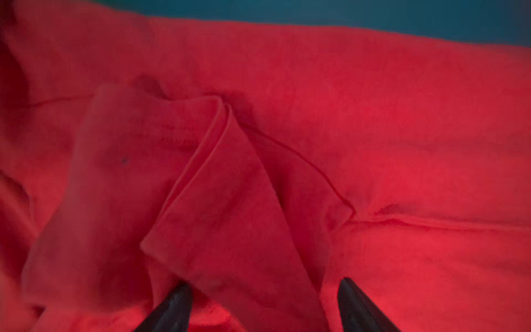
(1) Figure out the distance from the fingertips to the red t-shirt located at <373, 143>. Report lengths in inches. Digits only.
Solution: 3.6
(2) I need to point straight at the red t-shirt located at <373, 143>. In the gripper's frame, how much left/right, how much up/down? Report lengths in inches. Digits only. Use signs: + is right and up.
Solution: (2.5, 2.1)
